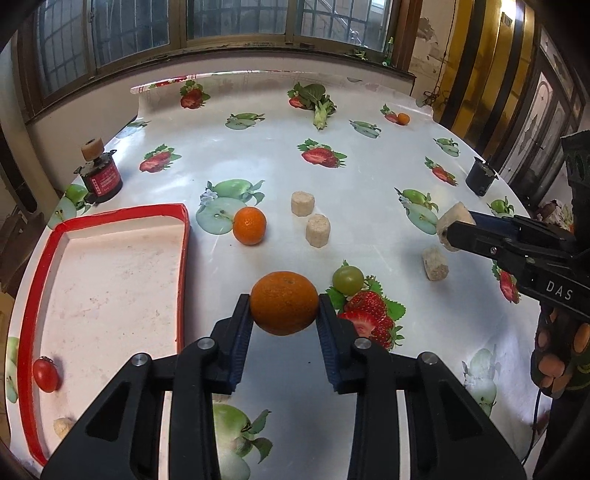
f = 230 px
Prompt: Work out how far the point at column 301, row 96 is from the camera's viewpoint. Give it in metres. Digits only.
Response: 0.484

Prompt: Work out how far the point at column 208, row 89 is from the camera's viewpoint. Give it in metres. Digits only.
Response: 0.444

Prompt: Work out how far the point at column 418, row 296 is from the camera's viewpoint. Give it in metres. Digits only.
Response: 0.202

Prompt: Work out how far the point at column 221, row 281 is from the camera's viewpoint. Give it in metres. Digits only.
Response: 0.201

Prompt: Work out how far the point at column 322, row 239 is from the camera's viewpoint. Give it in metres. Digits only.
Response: 0.223

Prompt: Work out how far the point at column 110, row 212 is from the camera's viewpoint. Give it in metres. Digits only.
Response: 0.202

